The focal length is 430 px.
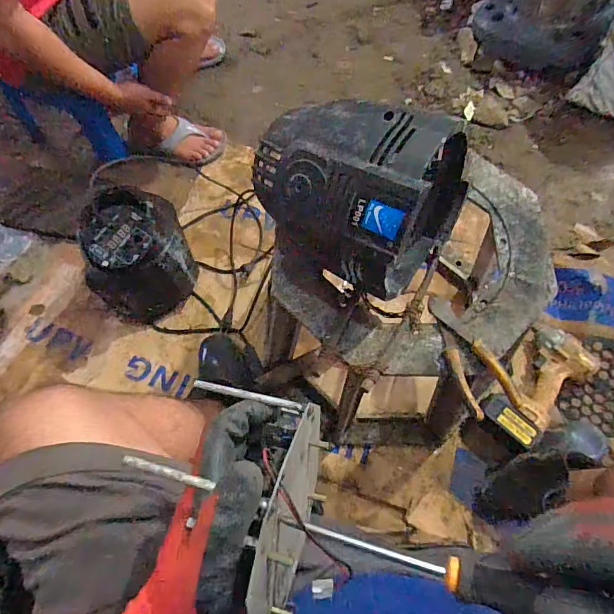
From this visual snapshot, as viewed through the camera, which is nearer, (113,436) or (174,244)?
(113,436)

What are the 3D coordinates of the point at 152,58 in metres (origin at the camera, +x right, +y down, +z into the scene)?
(-0.314, -0.505, 0.868)

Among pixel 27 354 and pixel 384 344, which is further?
pixel 27 354

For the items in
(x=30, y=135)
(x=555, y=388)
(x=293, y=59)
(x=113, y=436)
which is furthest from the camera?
(x=293, y=59)

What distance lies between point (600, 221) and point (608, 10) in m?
0.569

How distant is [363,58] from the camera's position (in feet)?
4.241

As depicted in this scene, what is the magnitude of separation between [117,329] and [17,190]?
19.46 inches

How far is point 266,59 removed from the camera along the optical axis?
4.199 feet

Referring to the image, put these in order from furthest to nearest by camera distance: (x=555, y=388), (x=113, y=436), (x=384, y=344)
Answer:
(x=555, y=388)
(x=384, y=344)
(x=113, y=436)

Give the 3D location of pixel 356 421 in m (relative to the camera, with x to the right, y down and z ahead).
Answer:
(0.098, 0.229, 0.851)

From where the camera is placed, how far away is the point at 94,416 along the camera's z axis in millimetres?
442

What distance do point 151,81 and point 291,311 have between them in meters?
0.644

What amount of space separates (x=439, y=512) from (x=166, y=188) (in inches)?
37.57

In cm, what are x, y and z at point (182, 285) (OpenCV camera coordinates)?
(-26.7, -4.6, 91.6)

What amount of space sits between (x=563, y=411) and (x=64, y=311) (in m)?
1.090

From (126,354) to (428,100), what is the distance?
3.518 ft

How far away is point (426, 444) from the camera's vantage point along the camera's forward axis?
32.88 inches

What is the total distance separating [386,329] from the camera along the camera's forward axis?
22.75 inches

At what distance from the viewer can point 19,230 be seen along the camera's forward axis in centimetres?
106.5

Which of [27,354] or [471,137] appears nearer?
[27,354]

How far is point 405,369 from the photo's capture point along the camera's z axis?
0.551 m

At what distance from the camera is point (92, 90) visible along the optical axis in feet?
2.899

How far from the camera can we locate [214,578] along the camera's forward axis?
22.7 cm
